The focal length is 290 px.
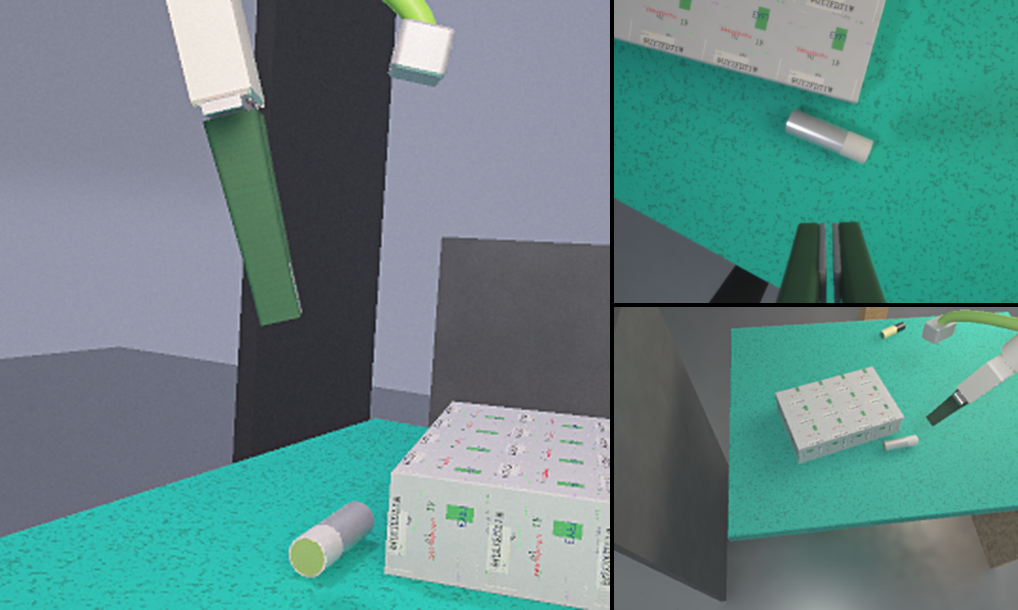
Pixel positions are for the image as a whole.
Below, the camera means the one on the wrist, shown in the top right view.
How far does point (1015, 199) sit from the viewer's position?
0.243 meters

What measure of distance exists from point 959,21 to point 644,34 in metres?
0.231

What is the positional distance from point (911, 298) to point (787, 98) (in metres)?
0.215

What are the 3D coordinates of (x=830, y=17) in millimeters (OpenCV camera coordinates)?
(9, -85, 186)

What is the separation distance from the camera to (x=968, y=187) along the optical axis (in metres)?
0.246

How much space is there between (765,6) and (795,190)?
14.9cm

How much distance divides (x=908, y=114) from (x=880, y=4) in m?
0.094

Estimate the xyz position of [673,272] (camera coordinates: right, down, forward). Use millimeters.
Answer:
(-542, 465, 1140)

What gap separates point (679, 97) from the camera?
10.31 inches

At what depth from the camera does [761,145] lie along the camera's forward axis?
260 millimetres

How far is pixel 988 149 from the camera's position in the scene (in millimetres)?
239

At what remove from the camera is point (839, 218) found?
26.3 cm

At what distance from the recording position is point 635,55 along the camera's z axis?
0.260 metres

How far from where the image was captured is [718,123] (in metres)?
0.262

